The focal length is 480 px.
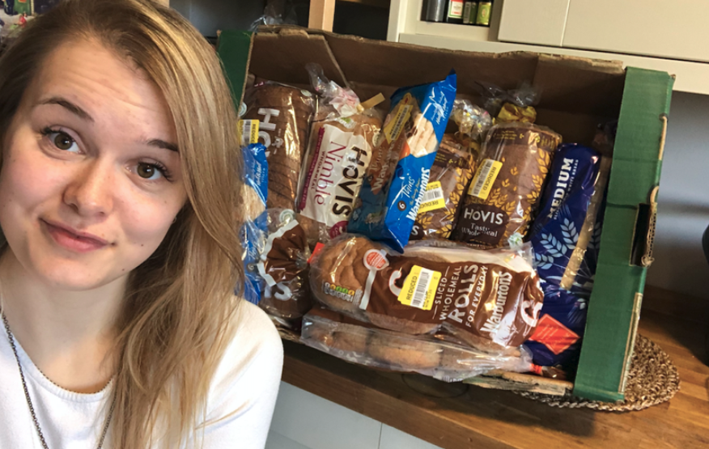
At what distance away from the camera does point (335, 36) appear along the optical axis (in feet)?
2.82

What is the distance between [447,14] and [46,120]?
865 mm

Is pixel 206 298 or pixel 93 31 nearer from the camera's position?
pixel 93 31

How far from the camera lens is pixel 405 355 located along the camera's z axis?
71 cm

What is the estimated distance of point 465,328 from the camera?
69 cm

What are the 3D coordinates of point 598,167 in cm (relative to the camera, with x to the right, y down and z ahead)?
(39, -9, 78)

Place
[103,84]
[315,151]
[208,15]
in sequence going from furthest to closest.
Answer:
[208,15]
[315,151]
[103,84]

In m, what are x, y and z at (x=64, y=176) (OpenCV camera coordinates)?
(-0.32, -0.05, 0.53)

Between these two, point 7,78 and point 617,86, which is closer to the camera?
point 7,78

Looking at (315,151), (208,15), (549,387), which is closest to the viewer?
(549,387)

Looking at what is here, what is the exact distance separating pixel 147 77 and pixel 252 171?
0.32 metres

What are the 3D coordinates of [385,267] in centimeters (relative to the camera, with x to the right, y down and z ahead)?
(5, 7, 74)

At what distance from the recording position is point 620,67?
2.34 feet

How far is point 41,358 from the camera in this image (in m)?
0.68

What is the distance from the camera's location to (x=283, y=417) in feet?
3.02

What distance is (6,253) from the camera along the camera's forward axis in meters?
0.69

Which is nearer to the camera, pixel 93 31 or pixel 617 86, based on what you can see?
pixel 93 31

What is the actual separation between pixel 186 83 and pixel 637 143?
0.62 m

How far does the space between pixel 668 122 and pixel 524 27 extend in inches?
18.8

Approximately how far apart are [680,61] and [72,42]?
37.9 inches

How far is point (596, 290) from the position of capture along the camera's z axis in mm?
698

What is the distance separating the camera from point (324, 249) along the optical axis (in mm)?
802

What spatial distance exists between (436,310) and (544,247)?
0.73 feet
